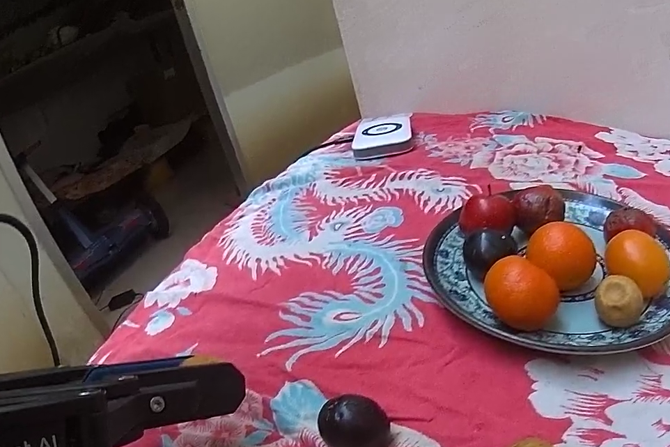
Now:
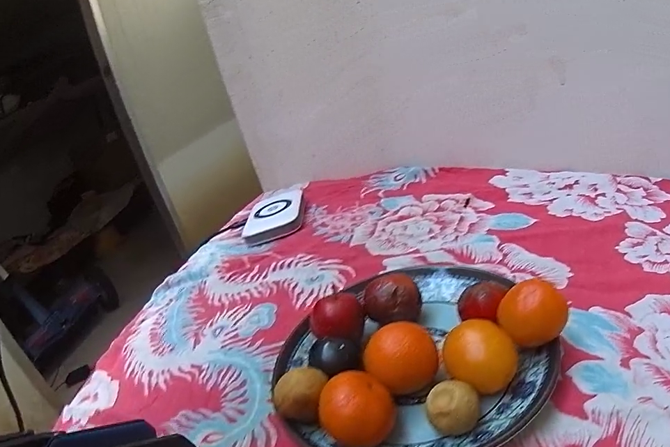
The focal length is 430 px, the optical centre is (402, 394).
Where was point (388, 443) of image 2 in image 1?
[550, 330]
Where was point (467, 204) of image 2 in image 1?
[580, 151]
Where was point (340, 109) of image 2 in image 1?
[454, 47]
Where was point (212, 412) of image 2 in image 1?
[342, 294]
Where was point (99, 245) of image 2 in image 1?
[150, 177]
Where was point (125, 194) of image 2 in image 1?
[181, 129]
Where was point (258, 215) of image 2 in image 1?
[367, 133]
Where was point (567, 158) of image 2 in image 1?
[667, 128]
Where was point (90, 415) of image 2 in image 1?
[183, 298]
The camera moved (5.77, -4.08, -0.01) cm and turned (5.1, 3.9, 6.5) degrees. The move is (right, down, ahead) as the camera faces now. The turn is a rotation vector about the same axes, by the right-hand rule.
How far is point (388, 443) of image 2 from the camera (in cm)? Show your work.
In image 1: (550, 330)
Lens distortion: too large to triangulate
Depth ≈ 19.1 cm
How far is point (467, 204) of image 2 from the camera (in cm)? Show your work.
In image 1: (580, 151)
Lens distortion: too large to triangulate
Depth ≈ 35.5 cm
